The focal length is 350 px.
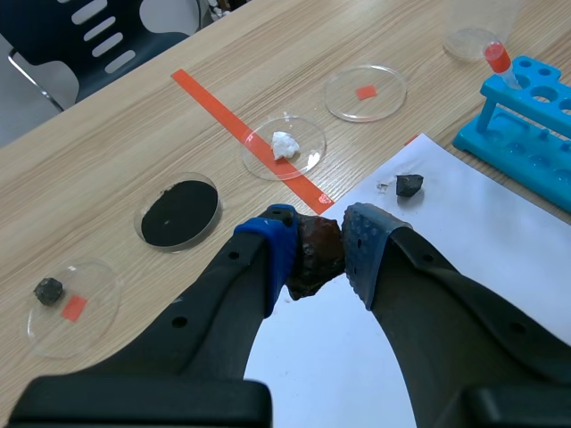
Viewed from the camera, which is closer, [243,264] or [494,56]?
[243,264]

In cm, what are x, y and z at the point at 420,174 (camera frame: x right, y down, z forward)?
(12.5, -4.4, 33.1)

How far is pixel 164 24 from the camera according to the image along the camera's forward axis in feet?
5.38

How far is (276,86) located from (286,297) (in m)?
0.27

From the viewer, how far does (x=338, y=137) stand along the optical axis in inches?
14.77

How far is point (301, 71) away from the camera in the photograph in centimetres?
44.4

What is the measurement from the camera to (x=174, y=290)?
12.37 inches

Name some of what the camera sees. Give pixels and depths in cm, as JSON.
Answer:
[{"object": "dark mineral", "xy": [309, 271], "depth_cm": 14.9}]

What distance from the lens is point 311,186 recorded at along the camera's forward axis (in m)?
0.35

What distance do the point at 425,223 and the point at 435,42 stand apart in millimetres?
263

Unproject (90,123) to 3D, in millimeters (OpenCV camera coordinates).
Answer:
(-266, -130, 467)

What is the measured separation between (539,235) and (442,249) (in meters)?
0.08

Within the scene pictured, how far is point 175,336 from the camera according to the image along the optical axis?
0.237 ft

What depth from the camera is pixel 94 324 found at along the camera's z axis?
311 millimetres

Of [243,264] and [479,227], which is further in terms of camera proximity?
[479,227]

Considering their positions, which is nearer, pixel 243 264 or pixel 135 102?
pixel 243 264

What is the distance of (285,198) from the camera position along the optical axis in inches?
13.63

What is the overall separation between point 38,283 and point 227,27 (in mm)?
433
